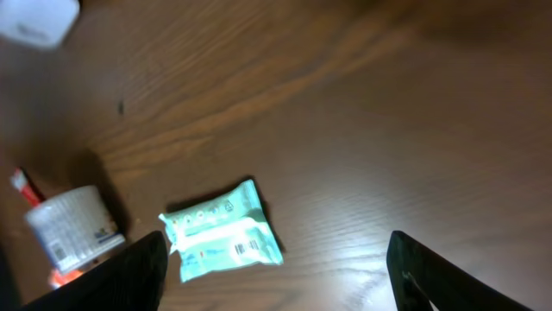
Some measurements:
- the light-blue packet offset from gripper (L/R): Left by 56 mm
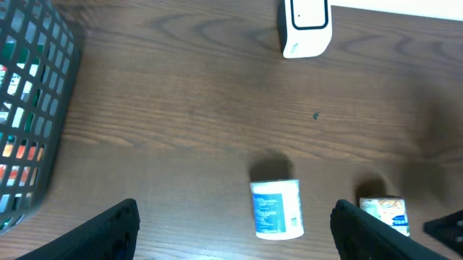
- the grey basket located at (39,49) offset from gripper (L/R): Left by 276 mm
